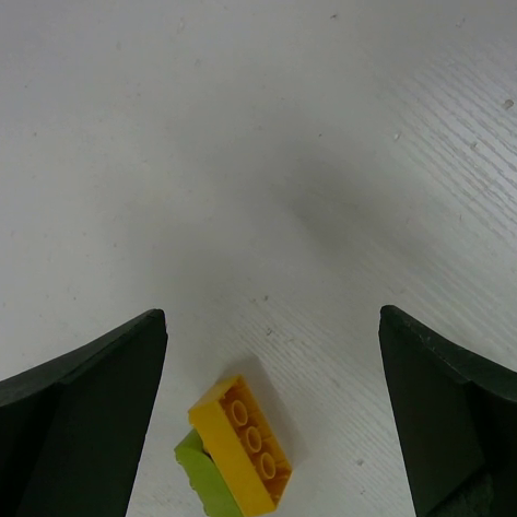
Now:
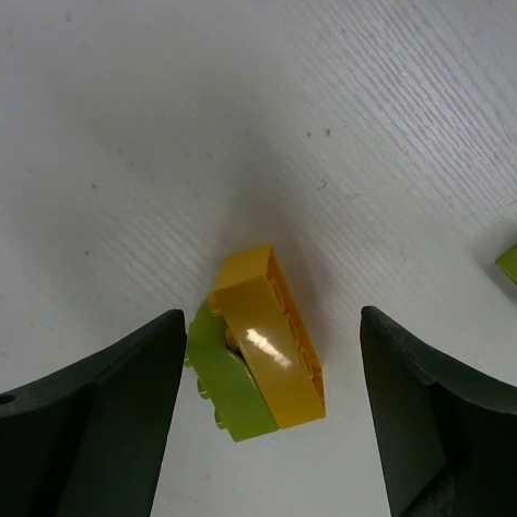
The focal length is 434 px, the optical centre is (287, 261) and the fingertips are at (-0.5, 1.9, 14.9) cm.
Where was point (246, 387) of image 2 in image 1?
[217, 482]
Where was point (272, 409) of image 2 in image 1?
[237, 501]
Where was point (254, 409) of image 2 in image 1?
[223, 500]
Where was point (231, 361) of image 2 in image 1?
[205, 461]
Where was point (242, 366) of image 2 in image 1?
[212, 466]
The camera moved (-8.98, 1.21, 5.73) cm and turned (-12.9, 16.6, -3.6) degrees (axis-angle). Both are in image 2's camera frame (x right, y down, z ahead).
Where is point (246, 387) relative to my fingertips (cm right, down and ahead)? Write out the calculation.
Match in image 1: (217, 482)
Lens distortion: small
Corrected for the turn = (217, 482) rotated by (12.9, -16.6, 3.6) degrees = (78, 375)
Disparity in x = 78 - 246 = -168 px
Pixels from centre = 78 - 287 = -209 px
Depth = (focal length * move right - pixels from centre * move ahead) / disparity = (434 * (-8.98) - (-209) * 5.73) / (-168) = (-3897.32 - (-1197.57)) / (-168) = -2699.75 / (-168) = 16.1 cm
Right of the camera = (x - centre x) * depth / focal length = (246 - 287) * 16.1 / 434 = -1.5 cm
Down from the camera = (y - centre y) * depth / focal length = (387 - 261) * 16.1 / 434 = 4.7 cm
Offset = (right, down, depth) - fingertips = (-1.5, 4.7, 16.1) - (-0.5, 1.9, 14.9) = (-1.0, 2.8, 1.2) cm
Between the fingers? no
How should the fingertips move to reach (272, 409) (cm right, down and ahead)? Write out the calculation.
Match in image 1: (237, 501)
Lens distortion: small
Corrected for the turn = (237, 501) rotated by (12.9, -16.6, 3.6) degrees = (100, 392)
Disparity in x = 100 - 272 = -172 px
Pixels from centre = 100 - 287 = -187 px
Depth = (focal length * move right - pixels from centre * move ahead) / disparity = (434 * (-8.98) - (-187) * 5.73) / (-172) = (-3897.32 - (-1071.51)) / (-172) = -2825.81 / (-172) = 16.4 cm
Right of the camera = (x - centre x) * depth / focal length = (272 - 287) * 16.4 / 434 = -0.6 cm
Down from the camera = (y - centre y) * depth / focal length = (409 - 261) * 16.4 / 434 = 5.6 cm
Offset = (right, down, depth) - fingertips = (-0.6, 5.6, 16.4) - (-0.5, 1.9, 14.9) = (-0.1, 3.7, 1.5) cm
Between the fingers? no
